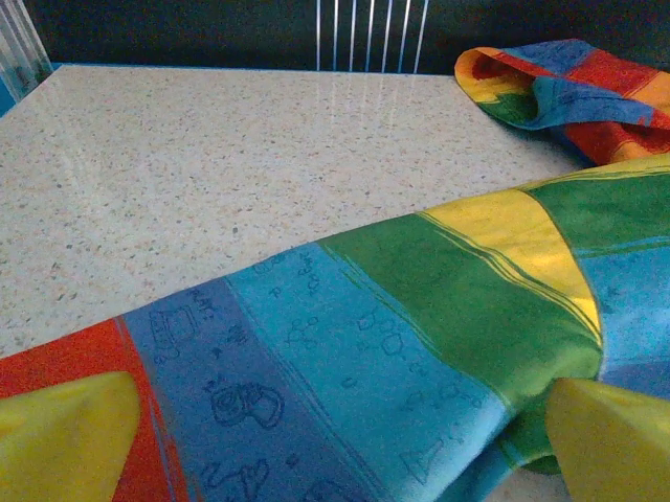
* **camera depth of the surface at (404, 135):** 35.4 cm
* **further back: the surface at (515, 304) or the surface at (303, 158):** The surface at (303, 158)
* **distance camera to the surface at (475, 309):** 18.1 cm
* **the surface at (572, 419) depth value:** 8.4 cm
* **the surface at (250, 416) distance from viewpoint:** 15.4 cm
* **depth to the surface at (464, 85):** 42.1 cm
* **measured distance the surface at (515, 304) to the surface at (572, 419):** 10.0 cm
* **measured distance the surface at (250, 416) to the surface at (404, 135):** 27.4 cm
